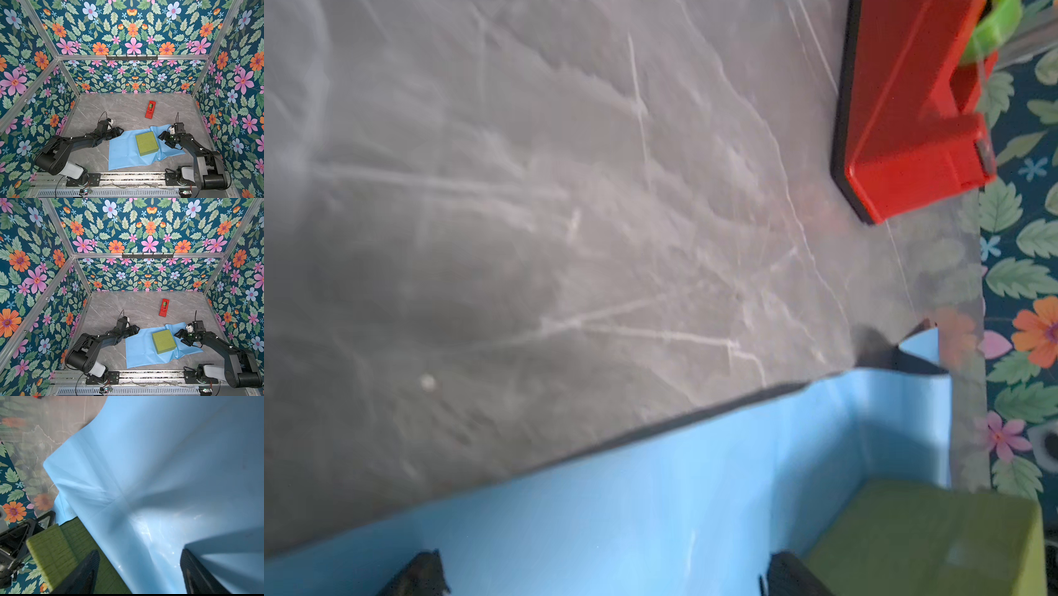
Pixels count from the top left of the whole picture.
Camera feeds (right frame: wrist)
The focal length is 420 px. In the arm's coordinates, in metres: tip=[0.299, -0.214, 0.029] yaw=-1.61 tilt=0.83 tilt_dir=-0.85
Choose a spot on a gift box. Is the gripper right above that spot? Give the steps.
Gift box: pixel (939, 576)
Where the gripper would land: (552, 545)
Error right in the image ≈ 0.139 m
Error up in the image ≈ -0.030 m
Image right, in the arm's axes = (cos(yaw), sin(yaw)) = (cos(-1.61), sin(-1.61)) = (-0.039, -0.999)
Image up, in the arm's axes = (-sin(yaw), cos(yaw)) = (0.999, -0.039)
Move = error right * image right + error up * image up = 0.139 * (-0.039, -0.999) + (-0.030) * (0.999, -0.039) = (-0.035, -0.138) m
Target = tip + move = (0.299, -0.214) + (-0.035, -0.138) = (0.264, -0.352) m
Distance to move = sqrt((-0.035)^2 + (-0.138)^2) = 0.142 m
Lined up (within 0.02 m)? 0.142 >= 0.02, so no
